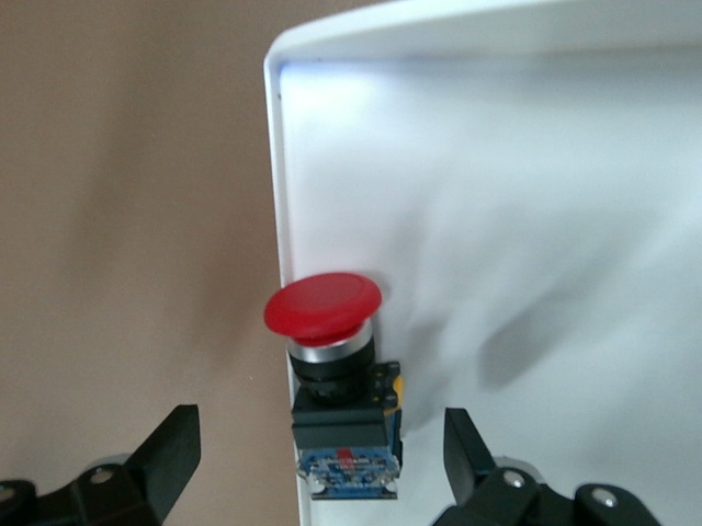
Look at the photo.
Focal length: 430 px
Prompt: Where in the image do you see a button, and how far from the camera (in inches)? If it isn't there, say "none".
Response: column 329, row 372, 5.9 inches

Prompt: Which one is closer to the lens, the surface at column 274, row 263 or the surface at column 76, row 420, in this image?
Response: The surface at column 274, row 263.

